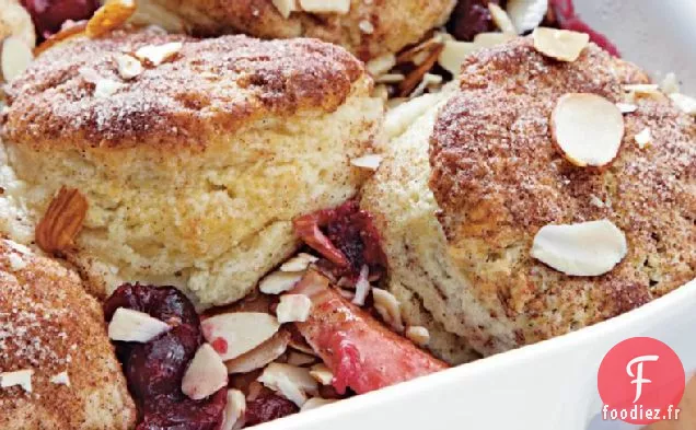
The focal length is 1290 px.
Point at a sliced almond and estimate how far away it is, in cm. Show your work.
Location: (580, 247)
Edge pixels: (532, 247), (627, 247)
Apparent span = 627 - 532 = 95 px
Real span ≈ 1.9 cm
Distance = focal length * real span / apparent span = 1290 * 1.9 / 95 = 25.8 cm
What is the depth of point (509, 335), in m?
0.261
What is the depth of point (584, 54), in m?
0.295
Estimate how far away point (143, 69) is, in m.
0.280
